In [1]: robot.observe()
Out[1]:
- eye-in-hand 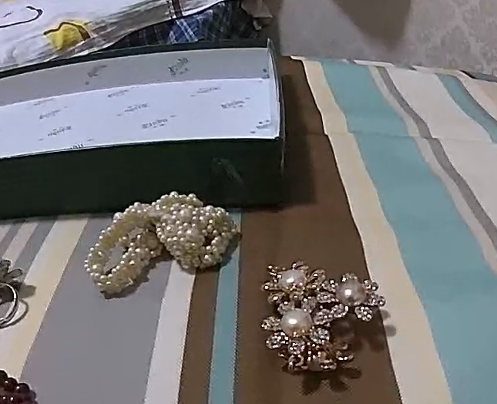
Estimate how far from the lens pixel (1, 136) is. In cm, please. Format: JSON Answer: {"estimate_cm": 33.5}
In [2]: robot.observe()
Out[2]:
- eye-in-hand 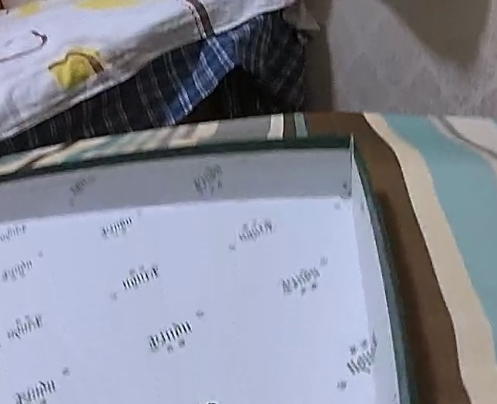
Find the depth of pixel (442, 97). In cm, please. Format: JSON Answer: {"estimate_cm": 77.5}
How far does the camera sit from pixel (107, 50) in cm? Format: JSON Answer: {"estimate_cm": 70.3}
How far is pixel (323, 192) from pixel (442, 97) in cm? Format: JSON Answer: {"estimate_cm": 63.6}
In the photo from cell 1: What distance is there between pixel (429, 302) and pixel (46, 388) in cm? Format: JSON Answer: {"estimate_cm": 13.9}
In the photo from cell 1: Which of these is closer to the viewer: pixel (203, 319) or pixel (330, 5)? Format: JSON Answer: {"estimate": "pixel (203, 319)"}
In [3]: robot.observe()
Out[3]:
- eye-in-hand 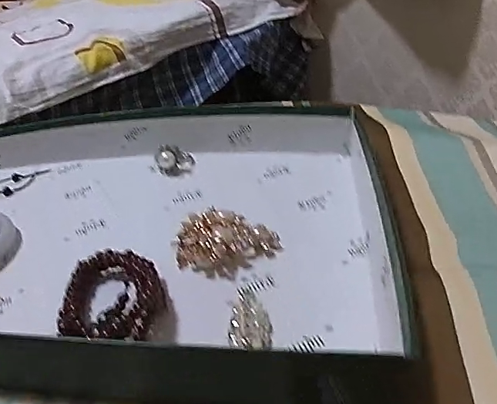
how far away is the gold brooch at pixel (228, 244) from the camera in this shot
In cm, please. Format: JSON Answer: {"estimate_cm": 22.1}
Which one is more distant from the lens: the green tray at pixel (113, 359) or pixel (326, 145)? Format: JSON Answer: {"estimate": "pixel (326, 145)"}
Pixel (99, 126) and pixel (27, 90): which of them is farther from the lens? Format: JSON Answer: {"estimate": "pixel (27, 90)"}
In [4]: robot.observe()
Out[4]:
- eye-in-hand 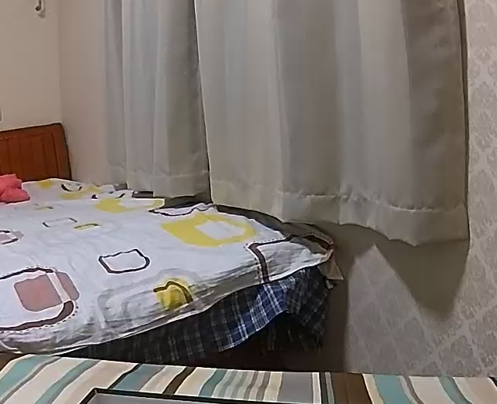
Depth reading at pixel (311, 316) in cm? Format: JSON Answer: {"estimate_cm": 125.7}
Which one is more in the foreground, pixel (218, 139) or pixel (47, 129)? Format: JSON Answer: {"estimate": "pixel (218, 139)"}
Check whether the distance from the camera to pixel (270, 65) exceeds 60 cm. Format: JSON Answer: {"estimate": true}
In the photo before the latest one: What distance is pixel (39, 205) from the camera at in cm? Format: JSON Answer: {"estimate_cm": 28.8}
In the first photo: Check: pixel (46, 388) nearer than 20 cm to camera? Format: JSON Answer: {"estimate": true}
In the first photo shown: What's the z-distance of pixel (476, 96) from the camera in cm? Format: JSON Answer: {"estimate_cm": 39.0}
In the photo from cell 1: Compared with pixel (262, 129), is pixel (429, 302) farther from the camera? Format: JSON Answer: {"estimate": false}
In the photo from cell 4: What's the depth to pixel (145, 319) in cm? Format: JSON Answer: {"estimate_cm": 93.4}
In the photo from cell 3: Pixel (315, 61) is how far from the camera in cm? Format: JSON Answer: {"estimate_cm": 103.5}
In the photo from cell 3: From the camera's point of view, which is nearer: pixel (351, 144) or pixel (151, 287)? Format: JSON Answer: {"estimate": "pixel (151, 287)"}
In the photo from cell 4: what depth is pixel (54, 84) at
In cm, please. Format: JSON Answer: {"estimate_cm": 285.1}
